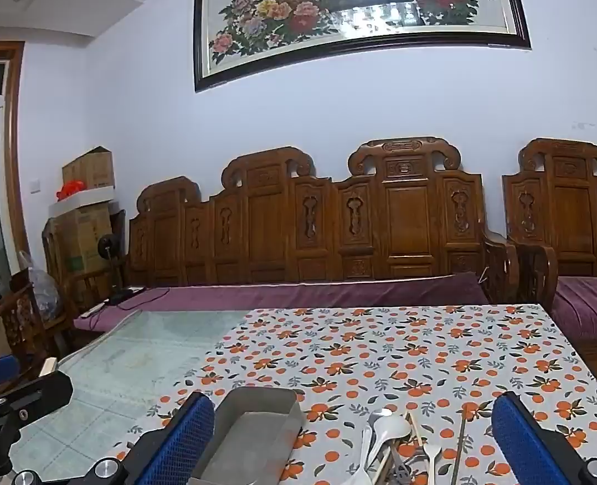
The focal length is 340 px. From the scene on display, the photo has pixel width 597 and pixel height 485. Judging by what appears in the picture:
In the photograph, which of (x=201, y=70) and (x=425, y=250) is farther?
(x=201, y=70)

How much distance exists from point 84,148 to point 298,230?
2043mm

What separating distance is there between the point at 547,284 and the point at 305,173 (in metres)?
1.22

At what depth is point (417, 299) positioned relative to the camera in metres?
1.21

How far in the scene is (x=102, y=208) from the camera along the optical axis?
2.06 metres

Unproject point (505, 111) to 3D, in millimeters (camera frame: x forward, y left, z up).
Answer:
(1319, -933, 673)

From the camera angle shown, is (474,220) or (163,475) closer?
(163,475)

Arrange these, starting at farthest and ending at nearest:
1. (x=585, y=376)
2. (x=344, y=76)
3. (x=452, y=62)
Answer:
(x=344, y=76) → (x=452, y=62) → (x=585, y=376)

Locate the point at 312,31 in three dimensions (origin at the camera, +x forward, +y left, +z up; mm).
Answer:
(1571, -25, 1131)

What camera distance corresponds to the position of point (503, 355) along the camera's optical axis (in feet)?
1.85

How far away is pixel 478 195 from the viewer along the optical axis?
138.6 centimetres

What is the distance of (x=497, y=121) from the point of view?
134.5cm

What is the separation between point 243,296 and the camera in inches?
61.13

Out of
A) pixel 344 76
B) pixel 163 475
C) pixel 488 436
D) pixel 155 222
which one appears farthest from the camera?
pixel 155 222

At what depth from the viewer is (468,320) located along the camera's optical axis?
0.74m

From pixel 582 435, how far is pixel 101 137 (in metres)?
2.97

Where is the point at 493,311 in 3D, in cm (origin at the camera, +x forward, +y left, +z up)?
(76.8, -50.2, -16.7)

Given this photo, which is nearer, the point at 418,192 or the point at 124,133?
the point at 418,192

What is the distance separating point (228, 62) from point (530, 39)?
1.61m

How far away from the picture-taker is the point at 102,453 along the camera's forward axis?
452 millimetres

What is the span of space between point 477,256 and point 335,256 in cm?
65.9

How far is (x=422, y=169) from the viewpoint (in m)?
1.49

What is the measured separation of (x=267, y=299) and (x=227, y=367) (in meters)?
0.76
